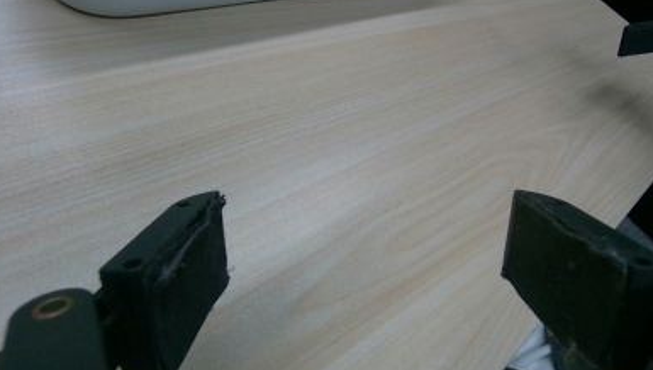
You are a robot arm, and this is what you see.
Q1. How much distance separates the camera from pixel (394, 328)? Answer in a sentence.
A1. In camera coordinates, pixel (394, 328) has a depth of 147 millimeters.

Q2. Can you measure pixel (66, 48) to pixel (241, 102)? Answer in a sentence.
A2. From pixel (66, 48) to pixel (241, 102) it is 80 millimeters.

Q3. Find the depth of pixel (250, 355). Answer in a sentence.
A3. The camera sees pixel (250, 355) at a depth of 125 millimeters.

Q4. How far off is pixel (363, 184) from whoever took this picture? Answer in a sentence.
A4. Judging by eye, pixel (363, 184) is 182 millimeters from the camera.

